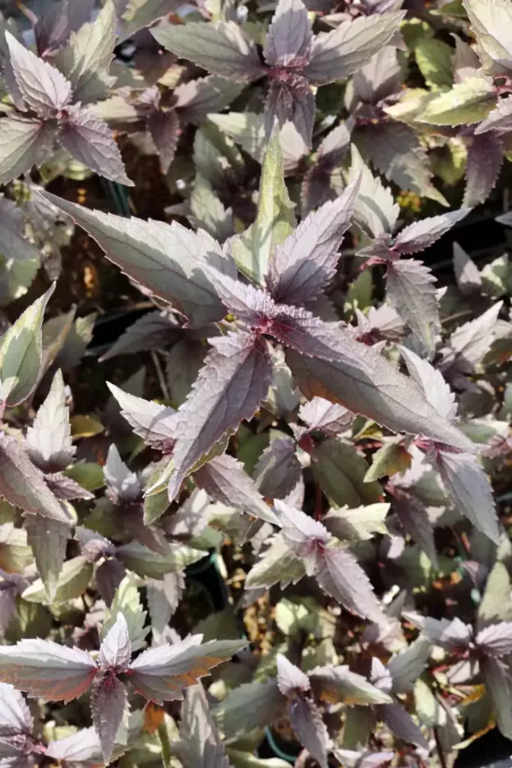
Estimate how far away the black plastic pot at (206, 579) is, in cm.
63.9
